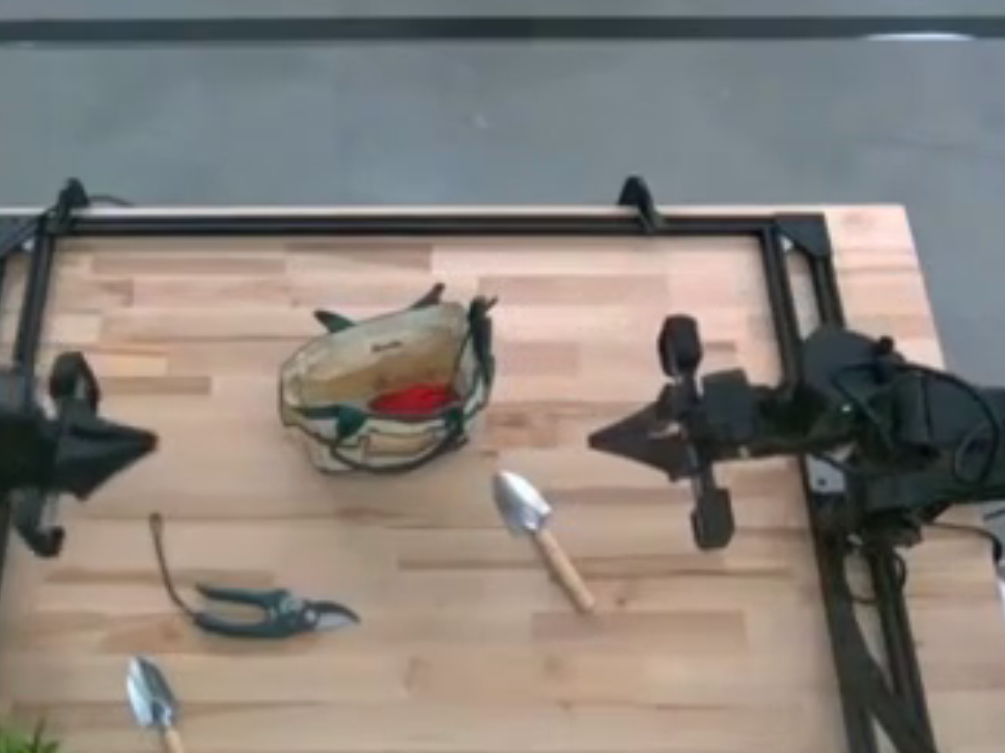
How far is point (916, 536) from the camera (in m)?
0.93
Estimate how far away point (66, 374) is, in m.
0.86
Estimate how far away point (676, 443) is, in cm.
79.1
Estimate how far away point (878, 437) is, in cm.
75.0
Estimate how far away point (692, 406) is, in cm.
80.6
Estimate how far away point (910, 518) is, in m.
0.90
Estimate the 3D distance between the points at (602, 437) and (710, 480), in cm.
9.2
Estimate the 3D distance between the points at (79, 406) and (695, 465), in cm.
51.3
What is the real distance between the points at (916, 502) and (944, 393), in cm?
14.5
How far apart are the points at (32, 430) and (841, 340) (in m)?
0.64
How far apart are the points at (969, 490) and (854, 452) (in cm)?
10.1
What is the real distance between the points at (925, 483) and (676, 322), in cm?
29.2
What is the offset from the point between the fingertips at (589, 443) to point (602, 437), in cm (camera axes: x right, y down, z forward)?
0.9, -0.6, -0.6
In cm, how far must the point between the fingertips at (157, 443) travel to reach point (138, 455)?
1.8
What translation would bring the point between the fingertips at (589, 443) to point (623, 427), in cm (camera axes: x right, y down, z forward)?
2.6, -1.4, -1.0
